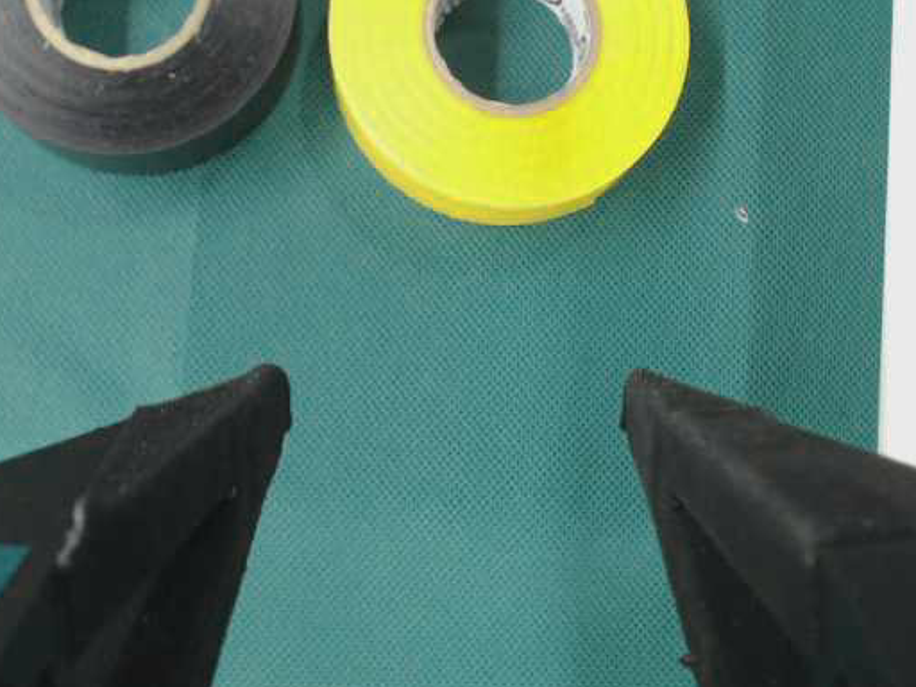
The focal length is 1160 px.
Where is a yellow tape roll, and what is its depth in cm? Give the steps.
Position in the image: (483, 161)
Opposite edges: (333, 67), (686, 67)
Apparent size = 686 - 333 = 353 px
Real size ≈ 7.1 cm
Depth = focal length * real size / apparent size = 1160 * 7.1 / 353 = 23.3 cm
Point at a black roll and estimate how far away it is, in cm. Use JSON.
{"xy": [154, 111], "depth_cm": 22.8}
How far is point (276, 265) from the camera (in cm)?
24.5
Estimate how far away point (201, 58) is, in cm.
22.9
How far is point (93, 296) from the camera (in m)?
0.242
